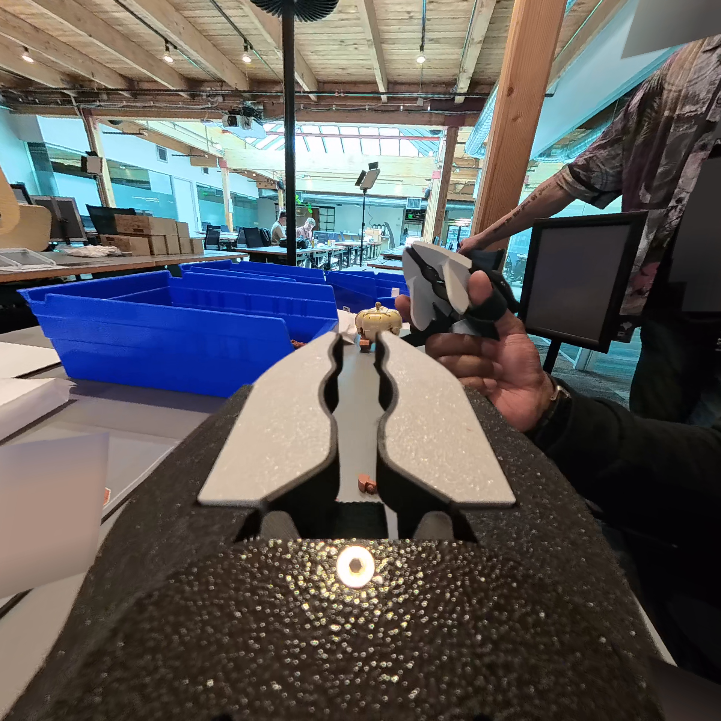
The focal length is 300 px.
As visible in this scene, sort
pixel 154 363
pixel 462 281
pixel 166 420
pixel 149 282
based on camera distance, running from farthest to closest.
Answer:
pixel 149 282, pixel 154 363, pixel 166 420, pixel 462 281

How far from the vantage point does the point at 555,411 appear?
10.17 inches

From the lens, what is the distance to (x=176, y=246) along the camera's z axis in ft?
8.27

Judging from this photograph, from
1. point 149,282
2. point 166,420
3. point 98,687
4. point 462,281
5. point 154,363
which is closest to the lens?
point 98,687

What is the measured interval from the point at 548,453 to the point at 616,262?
656 millimetres

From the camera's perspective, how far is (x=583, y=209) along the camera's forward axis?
3292mm

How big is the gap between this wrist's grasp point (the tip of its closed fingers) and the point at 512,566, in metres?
0.11

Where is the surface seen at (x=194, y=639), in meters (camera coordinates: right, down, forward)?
(-0.023, 0.038, 0.041)

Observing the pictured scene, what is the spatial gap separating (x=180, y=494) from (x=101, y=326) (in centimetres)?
34.0

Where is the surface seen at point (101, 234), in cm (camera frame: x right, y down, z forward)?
(-200.4, -97.6, 233.8)

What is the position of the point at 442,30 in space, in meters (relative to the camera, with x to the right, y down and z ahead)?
(1.014, -4.078, 3.740)

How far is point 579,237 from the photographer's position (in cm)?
73.3

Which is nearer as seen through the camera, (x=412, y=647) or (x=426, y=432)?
(x=412, y=647)

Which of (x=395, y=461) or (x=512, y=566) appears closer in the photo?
(x=512, y=566)

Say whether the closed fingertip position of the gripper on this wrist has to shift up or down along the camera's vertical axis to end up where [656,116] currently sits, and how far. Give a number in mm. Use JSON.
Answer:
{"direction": "up", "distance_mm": 546}

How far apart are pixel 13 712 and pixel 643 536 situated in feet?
1.31

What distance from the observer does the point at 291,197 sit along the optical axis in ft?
4.76

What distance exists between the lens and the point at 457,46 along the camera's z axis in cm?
399.9

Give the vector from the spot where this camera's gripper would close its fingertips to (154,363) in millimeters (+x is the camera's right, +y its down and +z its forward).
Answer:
(-220, 14, 181)

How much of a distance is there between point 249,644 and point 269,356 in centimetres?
27.3

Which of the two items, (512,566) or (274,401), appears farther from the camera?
(274,401)

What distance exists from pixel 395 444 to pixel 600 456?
281 millimetres

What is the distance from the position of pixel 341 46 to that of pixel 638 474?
5.86 meters

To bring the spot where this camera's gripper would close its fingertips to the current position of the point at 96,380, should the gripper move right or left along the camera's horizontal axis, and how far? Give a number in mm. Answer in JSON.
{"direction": "left", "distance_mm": 303}

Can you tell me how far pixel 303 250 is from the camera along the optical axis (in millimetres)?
4688

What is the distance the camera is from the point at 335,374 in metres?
0.10

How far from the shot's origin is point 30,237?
1470mm
